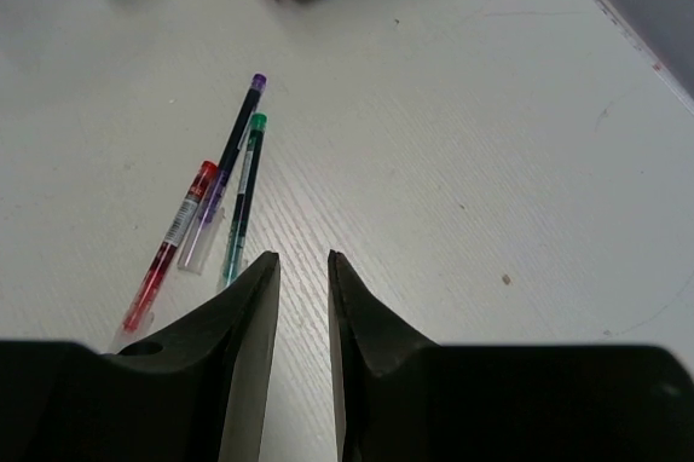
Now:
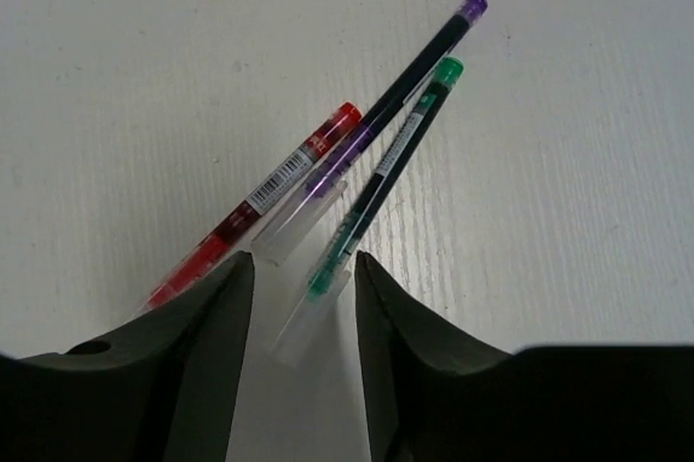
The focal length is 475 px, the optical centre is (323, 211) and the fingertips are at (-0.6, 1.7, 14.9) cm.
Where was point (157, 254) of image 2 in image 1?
[117, 301]
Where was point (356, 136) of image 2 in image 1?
[217, 177]
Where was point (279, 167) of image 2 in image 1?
[177, 213]
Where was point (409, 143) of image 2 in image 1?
[251, 169]
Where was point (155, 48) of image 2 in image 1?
[68, 175]
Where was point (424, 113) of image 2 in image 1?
[253, 149]
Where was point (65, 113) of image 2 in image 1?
[19, 237]
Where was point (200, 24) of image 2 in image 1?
[92, 151]
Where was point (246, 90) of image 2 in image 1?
[138, 179]
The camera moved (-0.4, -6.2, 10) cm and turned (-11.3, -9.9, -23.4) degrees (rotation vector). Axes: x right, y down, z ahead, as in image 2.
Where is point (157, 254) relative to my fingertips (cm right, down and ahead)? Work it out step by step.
Same point in image 1: (117, 301)
Lens distortion: small
With the camera's turn undone = (117, 301) rotated by (11.3, 9.9, 23.4) degrees = (208, 139)
Shift in y = 139 − 254 = -115 px
Pixels from centre = 139 − 211 = -72 px
Depth = (focal length × move down − pixels from centre × move ahead) / shift = (475 × (-6.2) − (-72) × 10) / (-115) = (-2945 − (-720)) / (-115) = -2225 / (-115) = 19.3 cm
Right of the camera = (x − centre x) × depth / focal length = (157 − 323) × 19.3 / 475 = -6.7 cm
Down from the camera = (y − centre y) × depth / focal length = (254 − 211) × 19.3 / 475 = 1.7 cm
From the fingertips = (right, down, depth) − fingertips = (-6.7, 1.7, 19.3) − (-0.6, 1.7, 14.9) = (-6.1, 0.0, 4.4) cm
Between the fingers? no
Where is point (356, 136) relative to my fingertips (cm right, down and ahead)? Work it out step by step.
Same point in image 1: (217, 177)
Lens distortion: small
With the camera's turn undone = (217, 177) rotated by (11.3, 9.9, 23.4) degrees = (338, 60)
Shift in y = 60 − 136 = -76 px
Pixels from centre = 60 − 211 = -151 px
Depth = (focal length × move down − pixels from centre × move ahead) / shift = (475 × (-6.2) − (-151) × 10) / (-76) = (-2945 − (-1510)) / (-76) = -1435 / (-76) = 18.9 cm
Right of the camera = (x − centre x) × depth / focal length = (356 − 323) × 18.9 / 475 = 1.3 cm
Down from the camera = (y − centre y) × depth / focal length = (136 − 211) × 18.9 / 475 = -3.0 cm
From the fingertips = (right, down, depth) − fingertips = (1.3, -3.0, 18.9) − (-0.6, 1.7, 14.9) = (1.9, -4.7, 4.0) cm
Between the fingers? no
